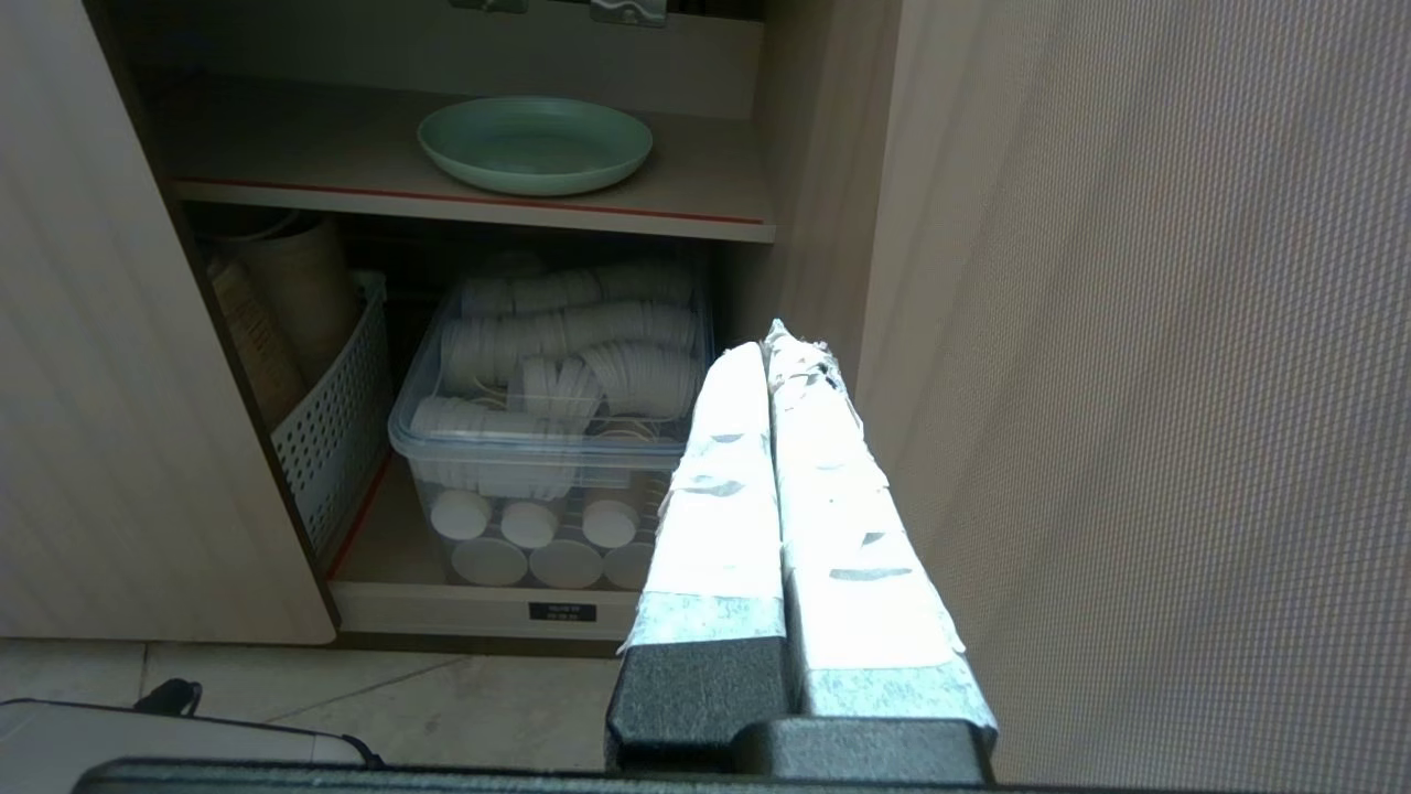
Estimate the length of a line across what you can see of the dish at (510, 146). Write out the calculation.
Real span: about 19.8 cm
Edge pixels: (420, 146), (652, 146)
Span in pixels = 652 - 420 = 232 px
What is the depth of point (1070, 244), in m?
0.199
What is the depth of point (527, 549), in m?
0.757
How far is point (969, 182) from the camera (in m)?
0.247
